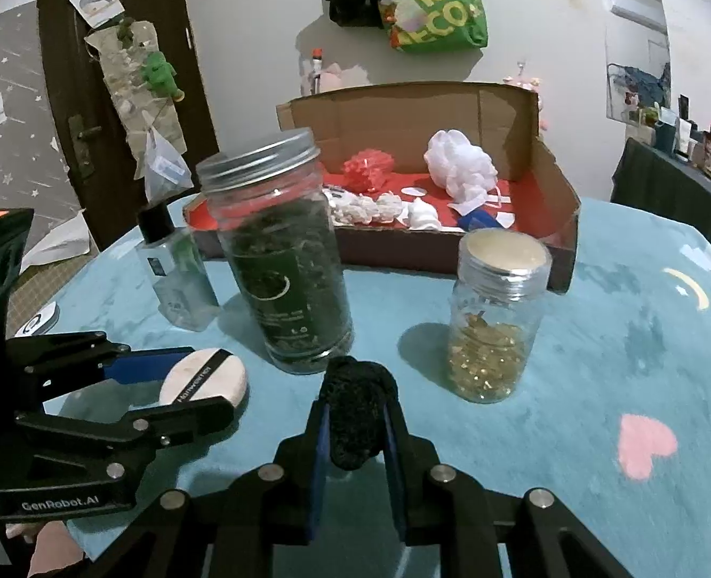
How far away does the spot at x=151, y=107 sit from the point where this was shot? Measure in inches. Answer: 40.3 in
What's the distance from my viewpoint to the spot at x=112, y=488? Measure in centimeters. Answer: 7.0 cm
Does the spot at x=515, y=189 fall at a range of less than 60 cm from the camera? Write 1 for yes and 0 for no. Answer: 1
